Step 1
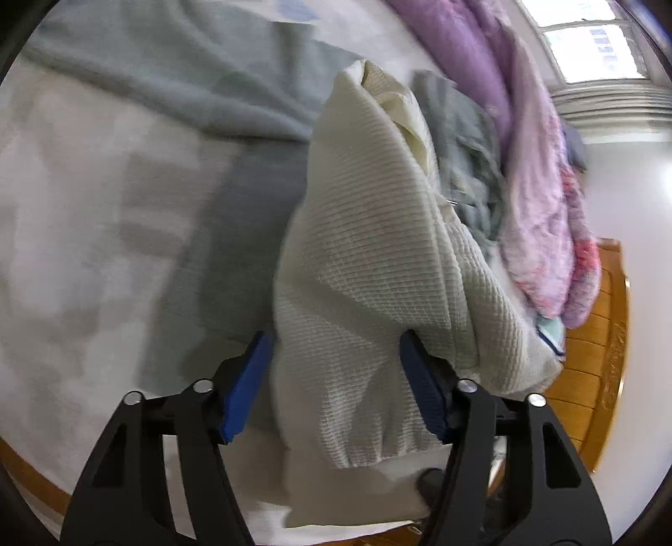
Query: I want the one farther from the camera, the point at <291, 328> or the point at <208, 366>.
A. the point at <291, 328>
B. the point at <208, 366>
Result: B. the point at <208, 366>
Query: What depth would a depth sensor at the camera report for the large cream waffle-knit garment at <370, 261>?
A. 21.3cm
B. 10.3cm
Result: B. 10.3cm
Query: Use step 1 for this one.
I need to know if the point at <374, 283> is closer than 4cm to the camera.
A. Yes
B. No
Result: B. No
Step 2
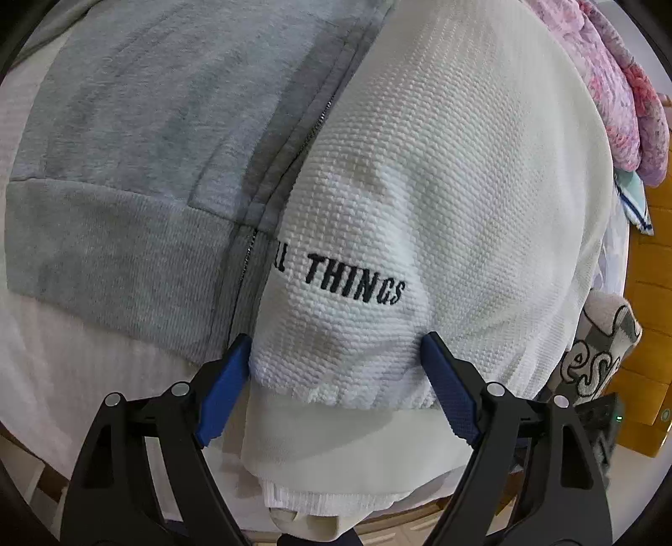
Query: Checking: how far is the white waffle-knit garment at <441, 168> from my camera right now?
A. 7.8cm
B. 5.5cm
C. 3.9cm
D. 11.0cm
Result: A. 7.8cm
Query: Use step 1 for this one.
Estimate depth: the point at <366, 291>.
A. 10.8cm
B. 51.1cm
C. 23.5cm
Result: A. 10.8cm
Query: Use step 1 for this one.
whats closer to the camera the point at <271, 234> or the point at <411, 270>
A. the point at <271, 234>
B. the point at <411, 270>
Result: B. the point at <411, 270>
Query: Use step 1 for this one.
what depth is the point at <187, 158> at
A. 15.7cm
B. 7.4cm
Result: A. 15.7cm
